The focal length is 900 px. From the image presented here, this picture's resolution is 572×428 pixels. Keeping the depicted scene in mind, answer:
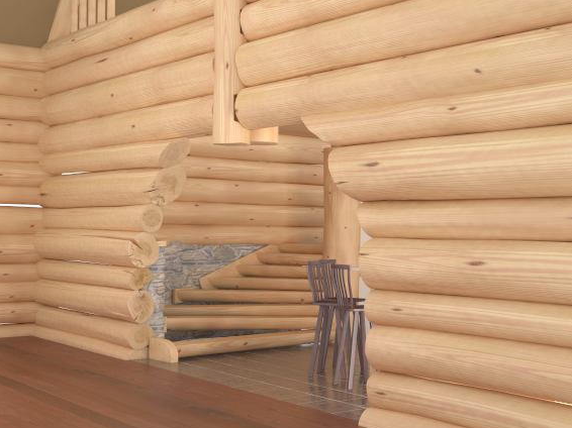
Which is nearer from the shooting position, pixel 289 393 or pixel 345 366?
pixel 289 393

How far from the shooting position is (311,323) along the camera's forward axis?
13.0m

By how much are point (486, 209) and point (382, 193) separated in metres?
1.09

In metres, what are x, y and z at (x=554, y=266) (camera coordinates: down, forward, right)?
(0.37, 6.20, 1.87)

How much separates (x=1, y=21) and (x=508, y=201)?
361 inches

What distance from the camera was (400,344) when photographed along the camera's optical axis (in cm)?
741

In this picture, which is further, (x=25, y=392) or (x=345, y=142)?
(x=25, y=392)

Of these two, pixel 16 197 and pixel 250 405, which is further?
pixel 16 197

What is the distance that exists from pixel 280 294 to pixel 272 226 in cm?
143

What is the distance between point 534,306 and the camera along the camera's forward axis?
6.45m

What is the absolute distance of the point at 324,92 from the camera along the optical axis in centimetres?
830

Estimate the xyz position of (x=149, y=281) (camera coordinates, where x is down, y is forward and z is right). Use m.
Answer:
(0.86, 11.49, -1.75)

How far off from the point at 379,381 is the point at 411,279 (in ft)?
3.25

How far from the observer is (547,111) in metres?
6.37

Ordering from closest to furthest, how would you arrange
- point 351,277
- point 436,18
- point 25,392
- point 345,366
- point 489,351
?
point 489,351 < point 436,18 < point 25,392 < point 345,366 < point 351,277

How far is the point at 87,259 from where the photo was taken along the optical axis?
12.4 meters

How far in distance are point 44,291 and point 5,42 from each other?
376 cm

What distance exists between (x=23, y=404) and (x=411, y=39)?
16.1 ft

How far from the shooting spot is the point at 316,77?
27.9 feet

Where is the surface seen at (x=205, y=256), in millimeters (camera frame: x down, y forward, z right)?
(650, 13547, -1212)

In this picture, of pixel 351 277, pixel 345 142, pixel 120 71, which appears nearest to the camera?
pixel 345 142

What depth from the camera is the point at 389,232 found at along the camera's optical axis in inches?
305

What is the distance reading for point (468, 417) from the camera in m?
6.83
